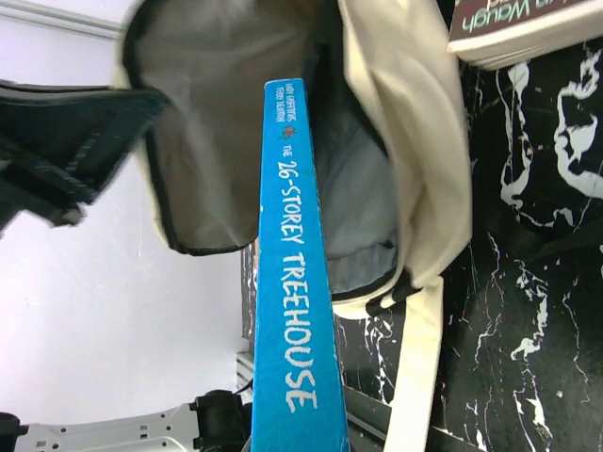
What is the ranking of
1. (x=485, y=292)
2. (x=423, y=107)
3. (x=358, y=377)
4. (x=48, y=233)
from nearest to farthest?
(x=423, y=107), (x=485, y=292), (x=358, y=377), (x=48, y=233)

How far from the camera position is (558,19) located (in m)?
0.18

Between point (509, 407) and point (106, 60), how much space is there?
818 mm

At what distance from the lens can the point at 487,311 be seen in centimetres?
27.0

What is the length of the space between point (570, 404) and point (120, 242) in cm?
72.6

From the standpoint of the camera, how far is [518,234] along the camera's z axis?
23.9 cm

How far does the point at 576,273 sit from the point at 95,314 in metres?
0.77

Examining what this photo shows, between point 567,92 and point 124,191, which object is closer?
point 567,92

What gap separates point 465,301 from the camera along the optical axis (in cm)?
28.7

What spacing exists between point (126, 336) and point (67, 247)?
0.21m

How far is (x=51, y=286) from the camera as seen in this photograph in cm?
67.7

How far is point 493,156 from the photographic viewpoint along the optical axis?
0.25 metres

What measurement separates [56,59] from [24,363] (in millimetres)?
560

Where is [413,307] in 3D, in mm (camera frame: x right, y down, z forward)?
(94, 67, 320)

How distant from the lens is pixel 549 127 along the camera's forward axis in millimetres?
212

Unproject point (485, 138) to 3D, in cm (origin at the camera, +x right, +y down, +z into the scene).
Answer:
(12.4, -6.3, 25.2)

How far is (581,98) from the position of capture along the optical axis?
0.20 m

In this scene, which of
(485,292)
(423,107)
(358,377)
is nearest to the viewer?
(423,107)

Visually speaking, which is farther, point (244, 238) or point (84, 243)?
point (84, 243)

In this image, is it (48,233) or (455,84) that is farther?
(48,233)

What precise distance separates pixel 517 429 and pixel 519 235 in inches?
5.49

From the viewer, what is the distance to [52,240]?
66.9cm

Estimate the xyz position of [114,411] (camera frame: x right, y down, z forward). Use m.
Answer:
(-0.391, 0.373, 0.748)
